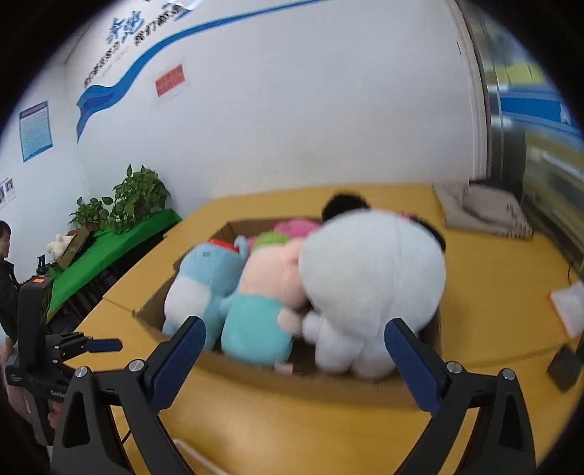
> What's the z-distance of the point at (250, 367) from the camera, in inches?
8 in
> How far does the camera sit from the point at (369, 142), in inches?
31 in
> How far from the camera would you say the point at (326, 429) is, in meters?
0.20 m
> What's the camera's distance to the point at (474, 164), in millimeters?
660 mm
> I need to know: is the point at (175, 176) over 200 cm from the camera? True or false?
false
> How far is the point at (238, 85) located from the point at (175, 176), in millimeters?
642 mm
